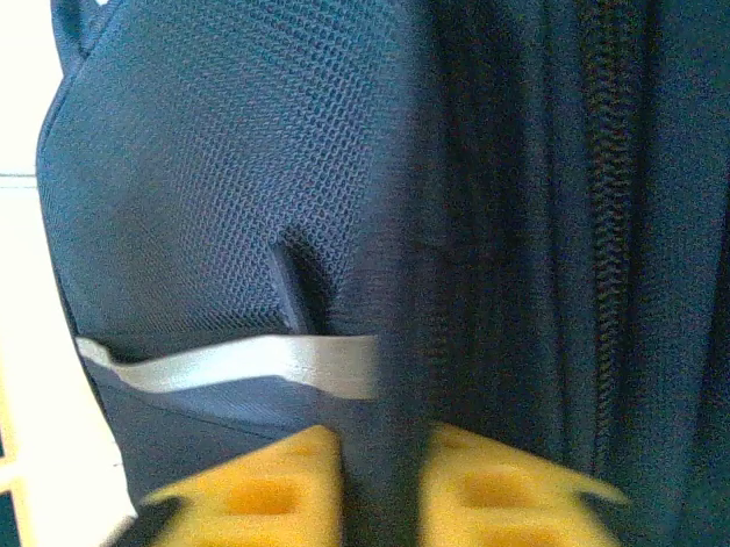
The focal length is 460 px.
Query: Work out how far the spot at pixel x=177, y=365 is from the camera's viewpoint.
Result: Close to 141 mm.
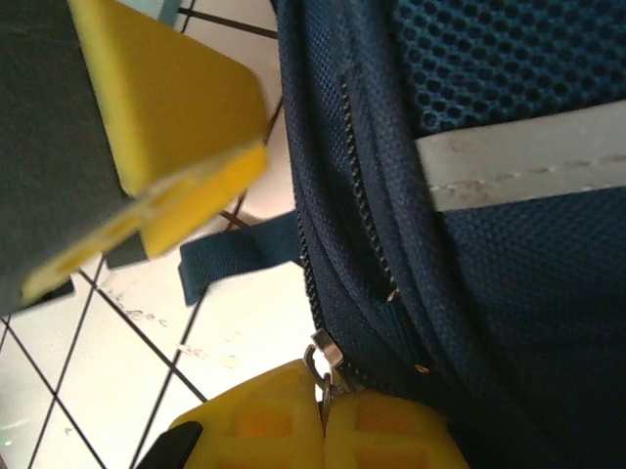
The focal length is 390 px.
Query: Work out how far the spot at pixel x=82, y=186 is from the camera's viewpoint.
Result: Close to 61 mm.
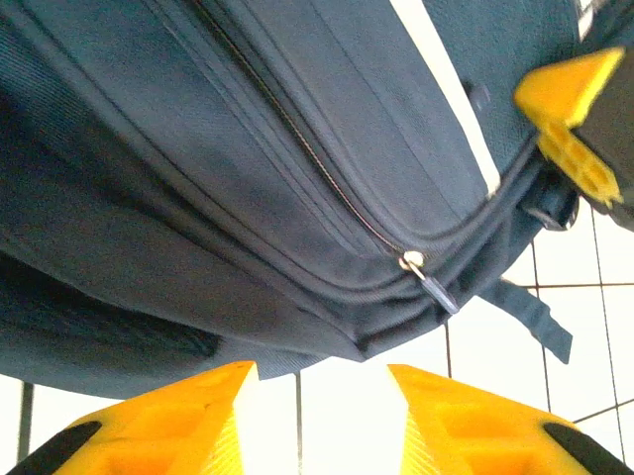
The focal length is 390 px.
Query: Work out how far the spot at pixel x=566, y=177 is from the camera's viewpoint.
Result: Close to 193 mm.
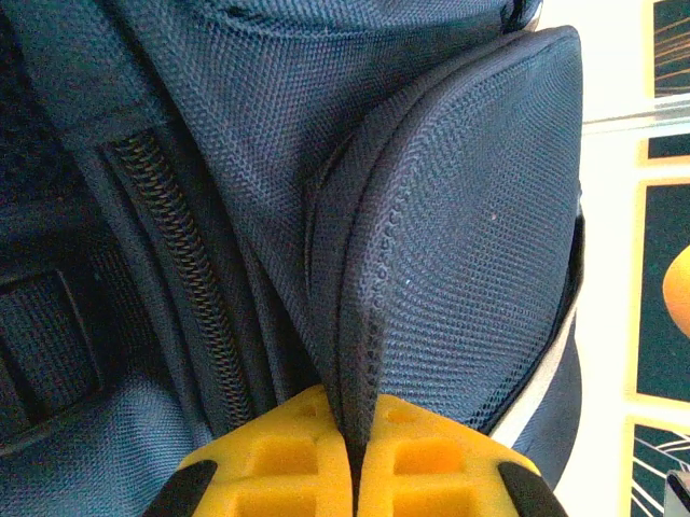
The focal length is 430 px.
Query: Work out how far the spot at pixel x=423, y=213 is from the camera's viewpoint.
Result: Close to 87 mm.
